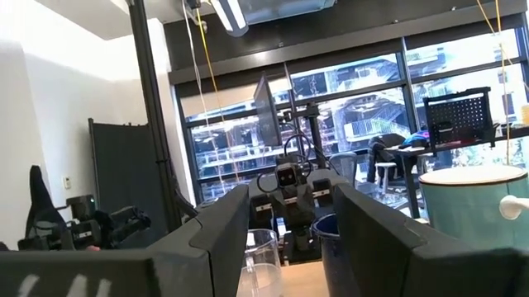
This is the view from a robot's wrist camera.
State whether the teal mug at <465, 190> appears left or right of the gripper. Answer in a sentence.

To reach the teal mug at <465, 190>, the hand has to go right.

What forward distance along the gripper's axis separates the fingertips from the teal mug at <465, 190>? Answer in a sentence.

The forward offset of the teal mug at <465, 190> from the gripper's fingertips along the gripper's pointing direction is 12.8 cm.

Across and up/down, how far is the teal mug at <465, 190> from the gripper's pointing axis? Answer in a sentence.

To line the gripper up with the teal mug at <465, 190> in its own frame, it should move 17.8 cm to the right and 7.1 cm down.

